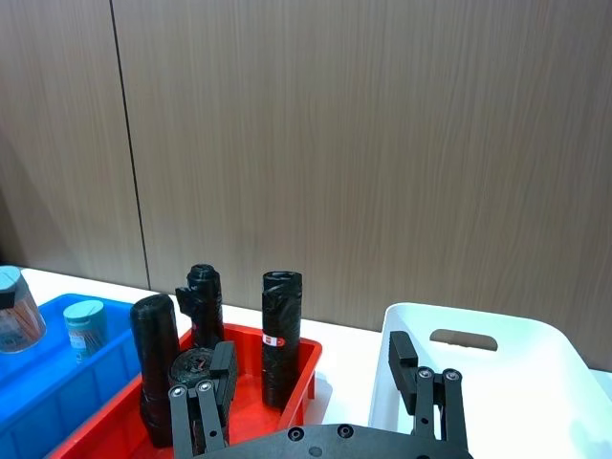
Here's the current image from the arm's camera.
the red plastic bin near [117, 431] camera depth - 14.4 inches
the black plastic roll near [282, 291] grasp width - 1.6 inches
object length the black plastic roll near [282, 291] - 6.4 inches
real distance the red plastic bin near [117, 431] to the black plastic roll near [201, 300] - 6.0 inches
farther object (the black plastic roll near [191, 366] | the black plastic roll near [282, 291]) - the black plastic roll near [282, 291]
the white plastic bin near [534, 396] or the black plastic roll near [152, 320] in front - the black plastic roll
